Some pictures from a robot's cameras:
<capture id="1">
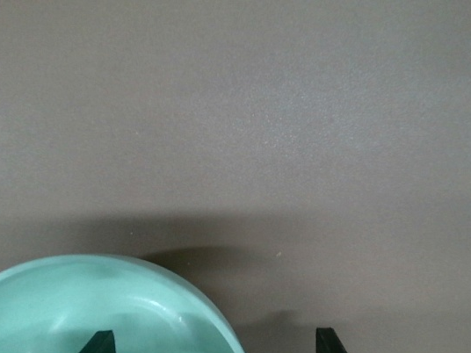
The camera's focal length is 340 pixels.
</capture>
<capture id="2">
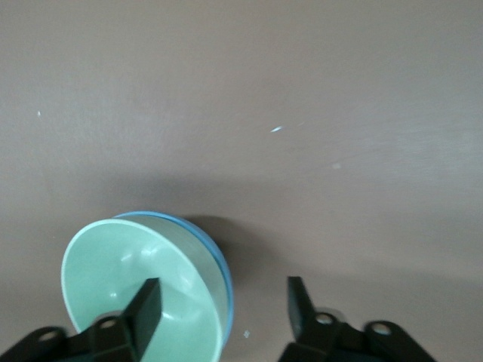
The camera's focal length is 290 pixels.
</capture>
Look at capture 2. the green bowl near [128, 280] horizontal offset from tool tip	8.4 cm left.
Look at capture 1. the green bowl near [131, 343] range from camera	16.7 cm.
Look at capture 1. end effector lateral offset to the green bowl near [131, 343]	4.2 cm left.
